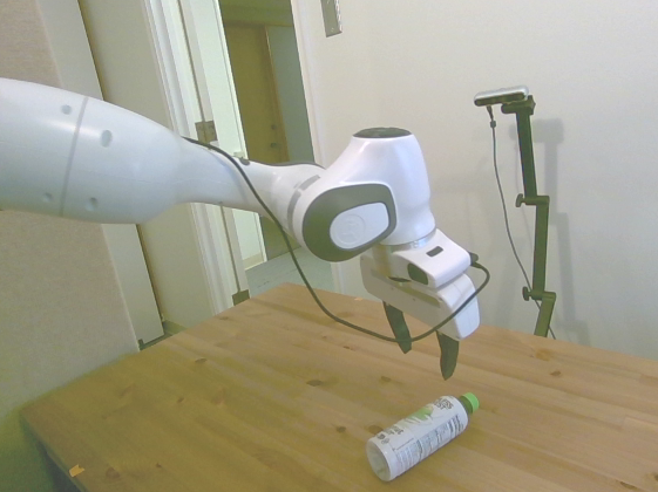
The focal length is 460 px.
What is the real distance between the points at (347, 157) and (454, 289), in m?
0.195
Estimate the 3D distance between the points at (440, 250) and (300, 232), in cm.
17.1
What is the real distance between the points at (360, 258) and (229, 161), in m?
0.239
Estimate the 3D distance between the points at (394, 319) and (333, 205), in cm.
26.6
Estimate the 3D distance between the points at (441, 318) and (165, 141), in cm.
36.6
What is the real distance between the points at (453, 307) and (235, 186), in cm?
29.2
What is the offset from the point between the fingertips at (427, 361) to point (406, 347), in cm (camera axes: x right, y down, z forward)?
-2.8, -1.4, 2.6
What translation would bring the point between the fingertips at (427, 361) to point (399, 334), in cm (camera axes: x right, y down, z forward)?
-4.0, -3.7, 1.2
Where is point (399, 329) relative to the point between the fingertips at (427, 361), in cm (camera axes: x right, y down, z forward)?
-4.0, -4.4, 0.9
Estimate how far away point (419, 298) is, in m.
0.590
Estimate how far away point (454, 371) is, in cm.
64.1
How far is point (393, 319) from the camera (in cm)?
68.5
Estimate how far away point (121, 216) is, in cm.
40.4
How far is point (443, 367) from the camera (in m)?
0.624
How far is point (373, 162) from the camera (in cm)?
50.8
